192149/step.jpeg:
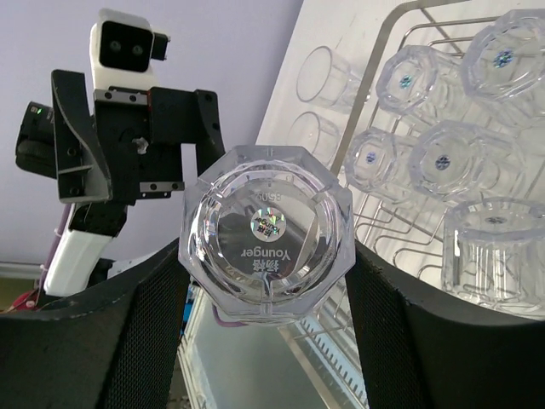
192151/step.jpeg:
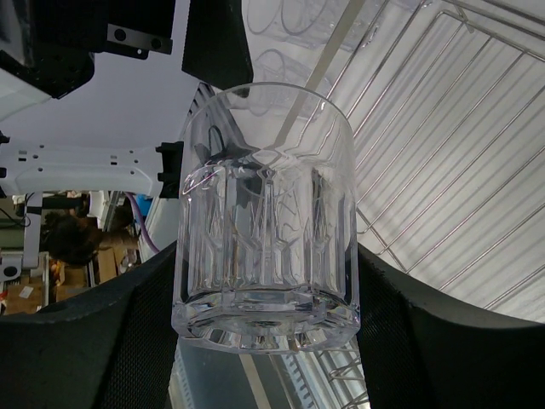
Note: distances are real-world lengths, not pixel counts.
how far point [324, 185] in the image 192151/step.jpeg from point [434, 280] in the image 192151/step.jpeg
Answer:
25.1 centimeters.
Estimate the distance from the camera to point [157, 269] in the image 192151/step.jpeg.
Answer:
10.4 centimeters.
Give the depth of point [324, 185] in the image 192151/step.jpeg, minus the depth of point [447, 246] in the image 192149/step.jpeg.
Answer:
-13.2 centimeters.
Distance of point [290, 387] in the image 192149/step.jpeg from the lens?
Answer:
54.7 centimeters.
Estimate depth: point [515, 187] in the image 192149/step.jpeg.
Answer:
30.4 centimeters.
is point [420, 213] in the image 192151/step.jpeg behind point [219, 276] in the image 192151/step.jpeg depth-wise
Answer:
Yes.
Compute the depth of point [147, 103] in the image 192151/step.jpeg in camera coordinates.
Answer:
75.6 centimeters.
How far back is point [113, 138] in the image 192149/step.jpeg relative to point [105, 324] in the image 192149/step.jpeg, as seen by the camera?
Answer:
21.4 centimeters.
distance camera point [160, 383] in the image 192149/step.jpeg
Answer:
10.2 centimeters.
